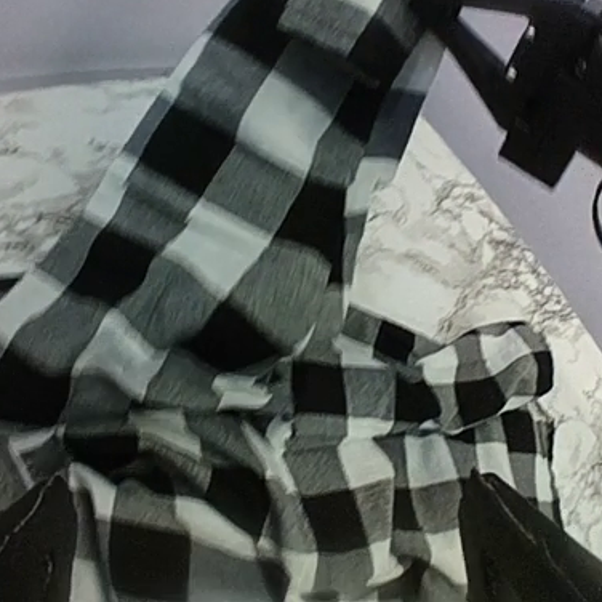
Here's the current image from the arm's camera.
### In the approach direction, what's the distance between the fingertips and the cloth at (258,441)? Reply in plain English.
Ignoring sideways offset, the cloth at (258,441) is ahead of the fingertips along the gripper's axis by 15.1 centimetres.

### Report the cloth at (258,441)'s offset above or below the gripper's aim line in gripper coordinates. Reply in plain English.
The gripper's vertical error to the cloth at (258,441), expressed in its own frame, is 14.0 centimetres down.

